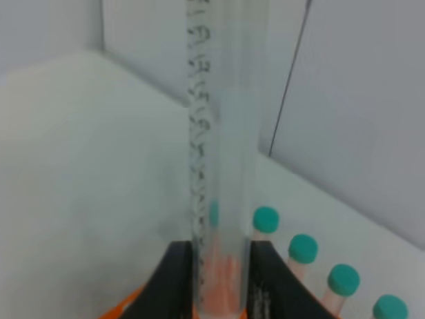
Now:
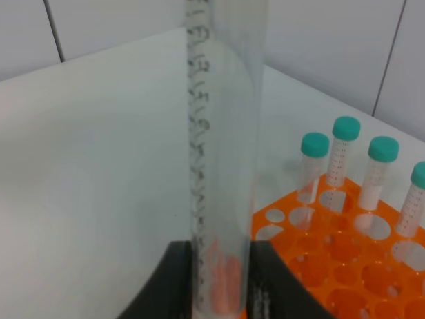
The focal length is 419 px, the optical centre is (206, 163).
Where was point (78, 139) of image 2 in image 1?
out of view
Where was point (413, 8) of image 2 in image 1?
[293, 59]
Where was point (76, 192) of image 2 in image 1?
out of view
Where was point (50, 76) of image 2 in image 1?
out of view
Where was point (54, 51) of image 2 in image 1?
out of view
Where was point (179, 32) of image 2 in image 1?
[72, 52]
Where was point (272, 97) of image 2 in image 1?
[167, 131]
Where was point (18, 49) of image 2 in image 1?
out of view
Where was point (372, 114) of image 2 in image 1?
[261, 150]
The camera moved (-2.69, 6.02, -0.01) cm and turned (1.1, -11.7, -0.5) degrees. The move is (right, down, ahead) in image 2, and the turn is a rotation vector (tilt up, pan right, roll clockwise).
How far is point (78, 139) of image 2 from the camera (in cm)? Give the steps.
Match in image 1: out of view, so can't triangulate
Depth by eye: about 52.9 cm
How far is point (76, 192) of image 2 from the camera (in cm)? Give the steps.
Match in image 1: out of view, so can't triangulate
Depth by eye: about 45.3 cm
